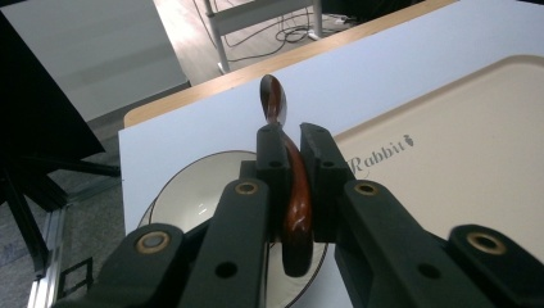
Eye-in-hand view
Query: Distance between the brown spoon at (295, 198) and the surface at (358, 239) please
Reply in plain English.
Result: They're about 2.4 cm apart.
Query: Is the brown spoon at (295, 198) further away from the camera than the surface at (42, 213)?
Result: Nope.
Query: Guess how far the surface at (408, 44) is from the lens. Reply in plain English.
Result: It's roughly 51.0 cm from the lens.
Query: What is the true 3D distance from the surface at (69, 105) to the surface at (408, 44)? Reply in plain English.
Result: The distance is about 123.9 cm.
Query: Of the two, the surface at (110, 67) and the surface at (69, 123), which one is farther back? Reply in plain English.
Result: I think the surface at (110, 67).
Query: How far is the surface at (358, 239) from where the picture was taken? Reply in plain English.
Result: The surface at (358, 239) sits about 6.7 cm away.
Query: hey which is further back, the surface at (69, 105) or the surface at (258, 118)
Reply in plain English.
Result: Probably the surface at (69, 105).
